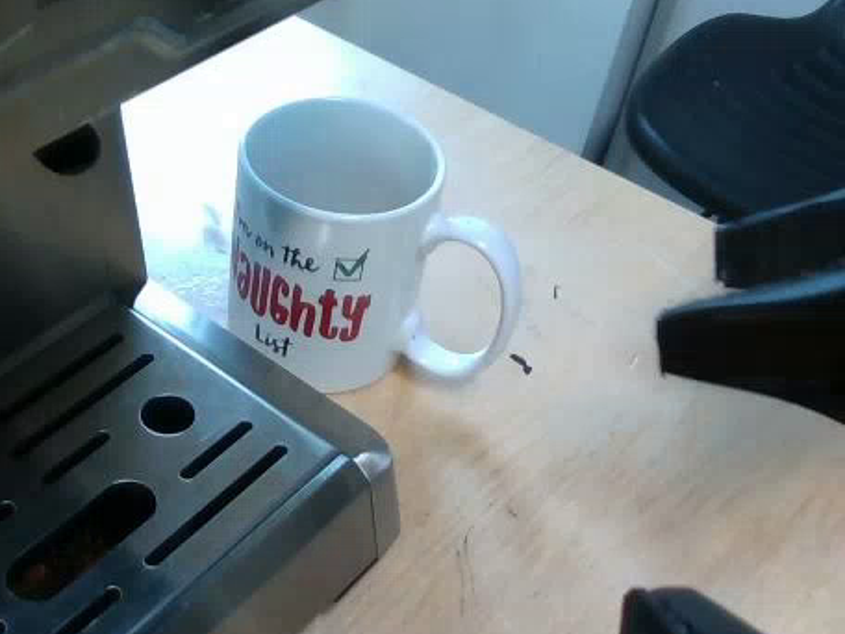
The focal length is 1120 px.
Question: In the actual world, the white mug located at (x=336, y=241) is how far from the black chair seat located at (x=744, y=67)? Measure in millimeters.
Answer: It comes to 806 mm.

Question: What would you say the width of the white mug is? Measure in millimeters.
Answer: Around 110 mm across.

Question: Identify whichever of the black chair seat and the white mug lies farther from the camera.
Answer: The black chair seat lies farther out.

